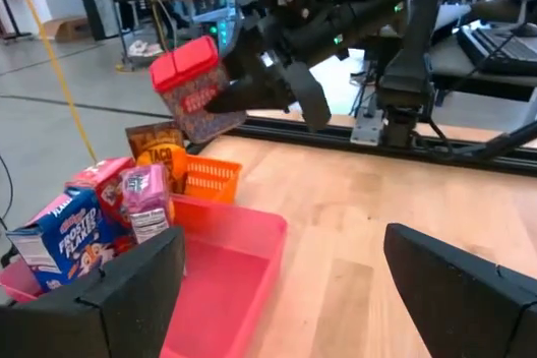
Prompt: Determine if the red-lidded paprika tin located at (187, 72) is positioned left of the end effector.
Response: yes

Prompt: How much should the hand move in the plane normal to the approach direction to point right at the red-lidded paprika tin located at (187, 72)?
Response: 6.6 cm to the left, 4.4 cm up

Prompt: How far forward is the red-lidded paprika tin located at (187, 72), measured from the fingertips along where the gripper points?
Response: around 19.5 cm

